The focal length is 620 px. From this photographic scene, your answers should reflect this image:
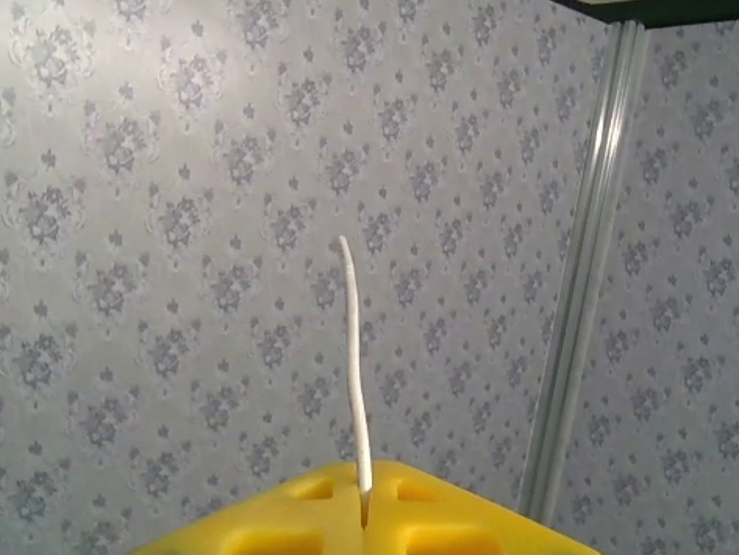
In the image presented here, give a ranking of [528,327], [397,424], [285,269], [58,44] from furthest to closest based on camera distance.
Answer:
[528,327]
[397,424]
[285,269]
[58,44]

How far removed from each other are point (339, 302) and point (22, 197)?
34.0 centimetres

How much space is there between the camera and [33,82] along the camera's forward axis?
1.576 ft

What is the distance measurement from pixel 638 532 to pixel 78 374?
76.1 centimetres

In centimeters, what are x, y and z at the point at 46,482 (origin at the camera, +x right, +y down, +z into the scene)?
(-29.8, 18.9, 55.6)

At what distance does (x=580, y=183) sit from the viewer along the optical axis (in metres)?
0.90

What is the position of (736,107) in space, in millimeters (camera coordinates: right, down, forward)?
(454, -210, 757)

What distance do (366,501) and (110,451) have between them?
22.93 inches

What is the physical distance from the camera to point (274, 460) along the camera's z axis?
69.8 centimetres

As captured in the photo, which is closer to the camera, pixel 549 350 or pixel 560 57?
pixel 560 57

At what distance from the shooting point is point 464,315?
825 millimetres

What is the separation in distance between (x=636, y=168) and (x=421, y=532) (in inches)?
35.21

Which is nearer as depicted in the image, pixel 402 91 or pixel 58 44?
pixel 58 44

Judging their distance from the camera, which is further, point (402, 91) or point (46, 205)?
point (402, 91)

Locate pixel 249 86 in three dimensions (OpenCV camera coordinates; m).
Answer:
(-0.116, -0.184, 0.584)

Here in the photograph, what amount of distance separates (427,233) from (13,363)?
0.46m

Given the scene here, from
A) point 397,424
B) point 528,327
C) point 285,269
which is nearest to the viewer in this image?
point 285,269

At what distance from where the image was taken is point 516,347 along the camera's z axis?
2.956 ft

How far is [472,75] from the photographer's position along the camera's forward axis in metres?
0.74

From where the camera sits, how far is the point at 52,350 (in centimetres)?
53.5

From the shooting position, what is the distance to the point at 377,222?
2.324ft

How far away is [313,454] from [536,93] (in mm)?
540

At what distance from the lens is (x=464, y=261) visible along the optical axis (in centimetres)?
80.3
